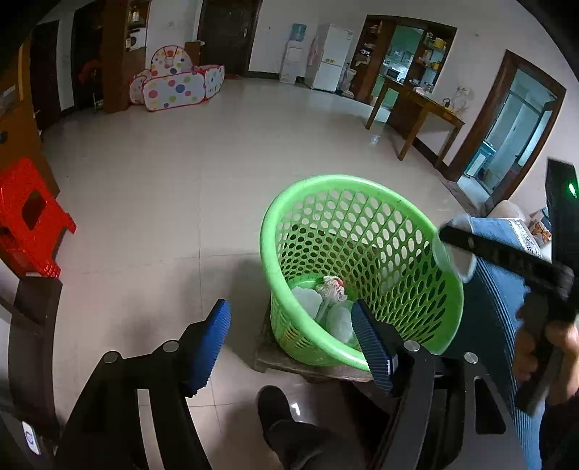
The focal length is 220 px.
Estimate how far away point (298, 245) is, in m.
0.368
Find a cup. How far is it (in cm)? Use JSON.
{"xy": [452, 259], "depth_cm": 16.6}
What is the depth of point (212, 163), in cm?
133.3
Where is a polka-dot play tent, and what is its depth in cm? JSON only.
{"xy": [177, 83], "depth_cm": 169.0}
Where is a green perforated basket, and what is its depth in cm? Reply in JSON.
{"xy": [445, 307], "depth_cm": 22.3}
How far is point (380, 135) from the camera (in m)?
2.427
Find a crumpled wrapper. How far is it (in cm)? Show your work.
Location: (331, 286)
Opposite edges: (317, 292), (344, 286)
Size in pixels = sqrt((344 - 317)^2 + (292 - 286)^2) = 28 px
True size: about 5.3 cm
Depth = focal length * true size / size in pixels = 220 * 5.3 / 28 = 41.6 cm
